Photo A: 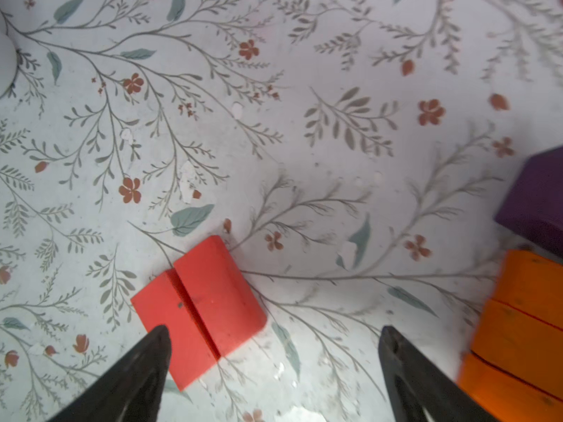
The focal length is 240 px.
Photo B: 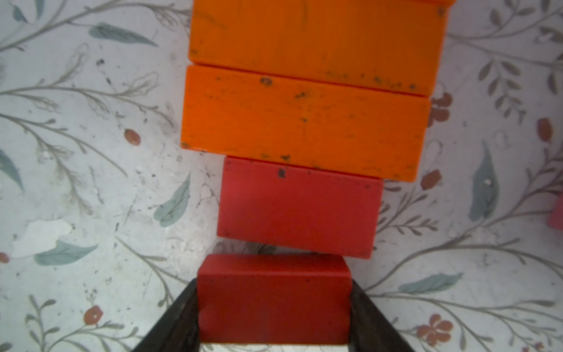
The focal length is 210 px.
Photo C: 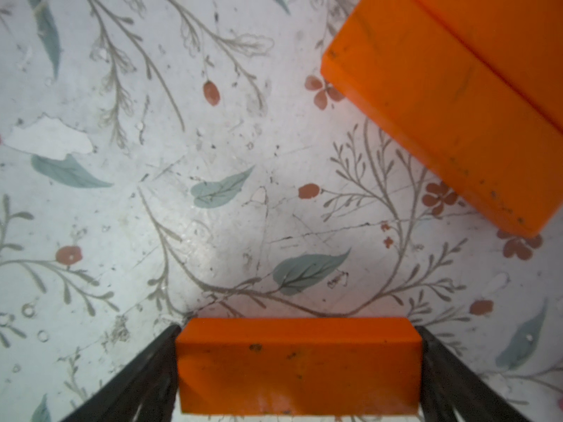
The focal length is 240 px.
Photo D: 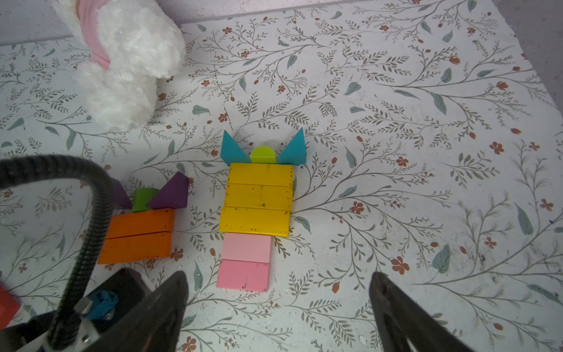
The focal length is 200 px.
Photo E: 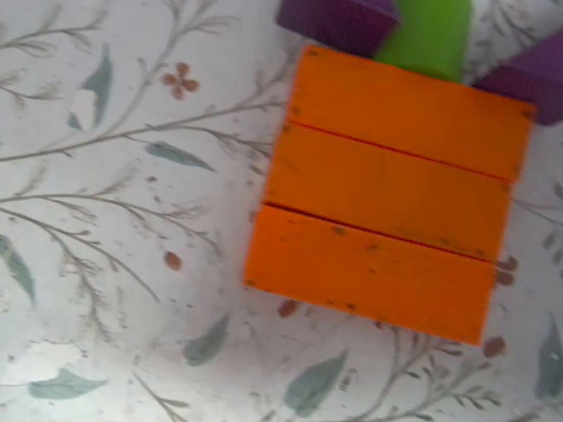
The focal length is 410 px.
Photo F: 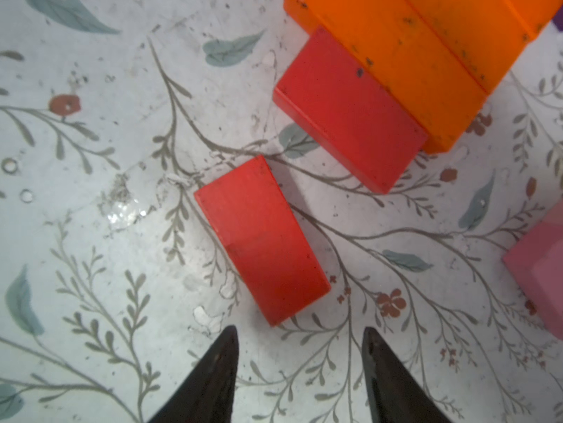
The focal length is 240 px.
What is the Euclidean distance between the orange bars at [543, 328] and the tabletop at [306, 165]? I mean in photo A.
14.7 cm.

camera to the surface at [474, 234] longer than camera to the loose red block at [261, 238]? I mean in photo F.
Yes.

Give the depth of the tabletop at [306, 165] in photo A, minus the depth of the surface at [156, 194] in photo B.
6.2 cm.

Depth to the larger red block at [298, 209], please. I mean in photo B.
8.1 cm.

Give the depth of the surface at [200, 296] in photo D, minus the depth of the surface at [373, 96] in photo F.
15.0 cm.

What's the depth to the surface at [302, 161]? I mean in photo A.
15.7 cm.

